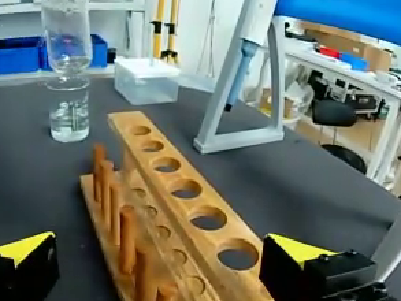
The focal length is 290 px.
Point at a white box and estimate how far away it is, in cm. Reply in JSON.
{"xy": [147, 77], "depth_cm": 54.2}
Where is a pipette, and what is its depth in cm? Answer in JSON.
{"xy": [251, 23], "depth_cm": 30.3}
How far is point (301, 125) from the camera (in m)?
2.629
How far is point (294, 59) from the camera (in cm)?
190.9
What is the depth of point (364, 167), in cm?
121.3
